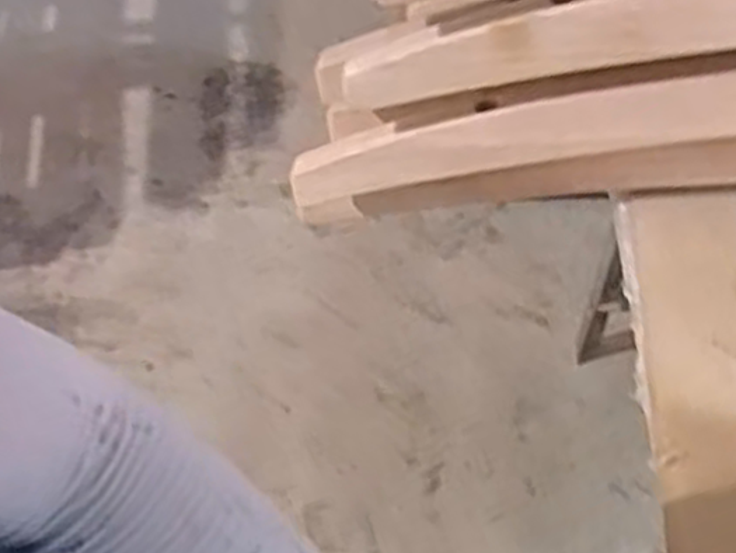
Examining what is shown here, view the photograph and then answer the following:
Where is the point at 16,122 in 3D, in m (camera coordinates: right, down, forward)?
(-0.633, -0.275, 1.863)

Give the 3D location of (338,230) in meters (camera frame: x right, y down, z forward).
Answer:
(-0.047, -0.074, 1.653)

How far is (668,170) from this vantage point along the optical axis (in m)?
0.758

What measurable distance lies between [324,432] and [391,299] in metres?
0.252

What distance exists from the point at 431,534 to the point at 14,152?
1.038 m

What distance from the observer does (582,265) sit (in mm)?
1568

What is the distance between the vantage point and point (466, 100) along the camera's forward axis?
70.9 cm

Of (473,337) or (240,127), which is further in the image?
(240,127)

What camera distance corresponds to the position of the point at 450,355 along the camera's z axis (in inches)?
60.21

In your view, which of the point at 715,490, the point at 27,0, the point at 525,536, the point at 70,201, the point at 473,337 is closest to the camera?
the point at 715,490

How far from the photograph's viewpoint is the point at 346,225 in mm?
1661

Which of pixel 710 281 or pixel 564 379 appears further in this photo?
pixel 564 379

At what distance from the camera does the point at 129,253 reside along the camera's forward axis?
1652mm

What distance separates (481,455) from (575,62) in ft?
2.856

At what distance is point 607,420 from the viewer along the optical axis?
4.640 ft

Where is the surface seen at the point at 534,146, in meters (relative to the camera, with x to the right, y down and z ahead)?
(0.120, -0.093, 0.710)

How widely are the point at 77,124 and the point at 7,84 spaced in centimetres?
17.8

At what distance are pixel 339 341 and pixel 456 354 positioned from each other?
182mm

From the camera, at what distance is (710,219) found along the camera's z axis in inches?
29.73

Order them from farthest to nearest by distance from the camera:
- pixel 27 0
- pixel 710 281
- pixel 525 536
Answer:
pixel 27 0 → pixel 525 536 → pixel 710 281

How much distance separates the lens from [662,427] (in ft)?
2.199

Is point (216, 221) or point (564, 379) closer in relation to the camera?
point (564, 379)

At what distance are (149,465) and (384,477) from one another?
3.644 ft
